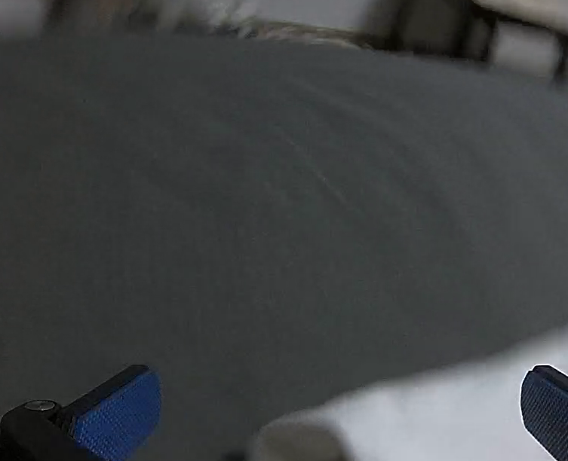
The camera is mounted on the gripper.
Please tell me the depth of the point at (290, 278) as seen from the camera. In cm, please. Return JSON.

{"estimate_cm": 27.2}

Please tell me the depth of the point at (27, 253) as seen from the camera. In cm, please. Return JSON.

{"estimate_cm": 25.2}

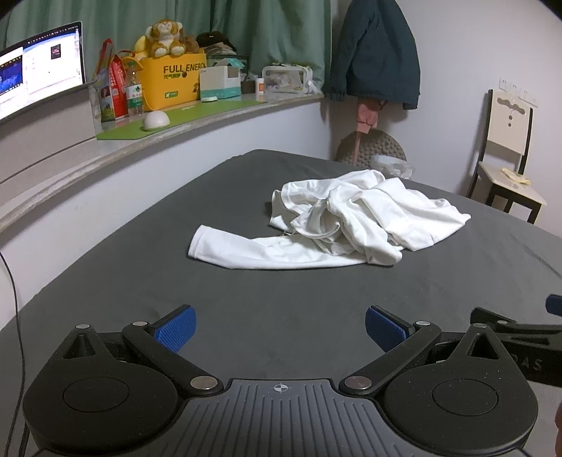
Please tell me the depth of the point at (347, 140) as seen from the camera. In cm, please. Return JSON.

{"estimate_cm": 165.6}

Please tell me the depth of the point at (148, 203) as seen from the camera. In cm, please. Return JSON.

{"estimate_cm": 52.9}

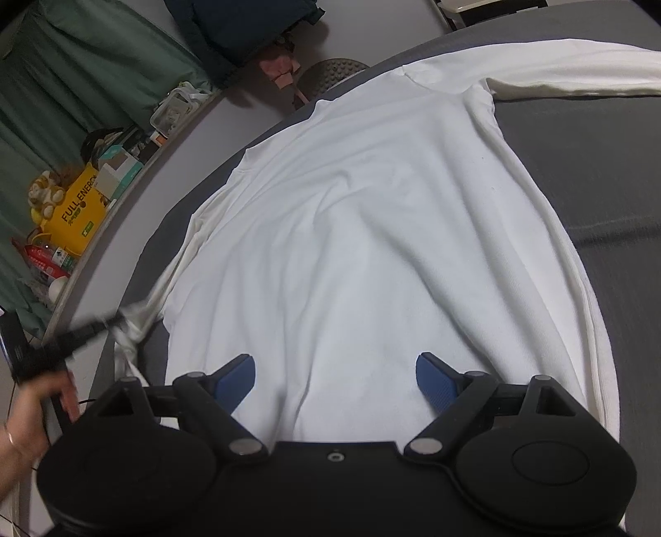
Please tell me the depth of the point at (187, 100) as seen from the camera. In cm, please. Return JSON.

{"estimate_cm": 99.6}

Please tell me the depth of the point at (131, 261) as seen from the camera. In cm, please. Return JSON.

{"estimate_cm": 68.8}

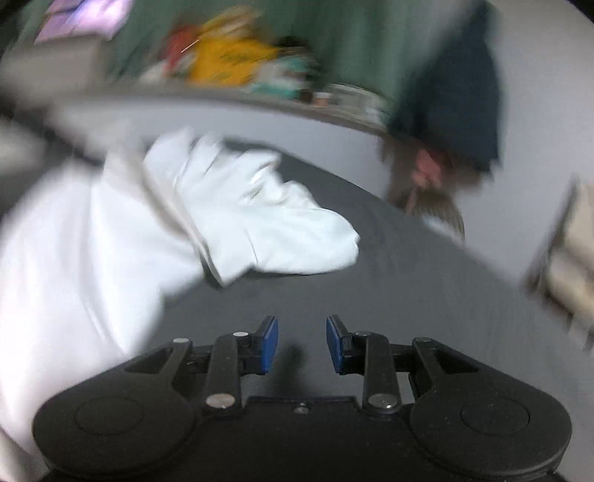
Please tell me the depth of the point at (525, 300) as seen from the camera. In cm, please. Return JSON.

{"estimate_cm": 43.7}

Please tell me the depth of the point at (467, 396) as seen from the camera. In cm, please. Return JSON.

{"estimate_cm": 5.5}

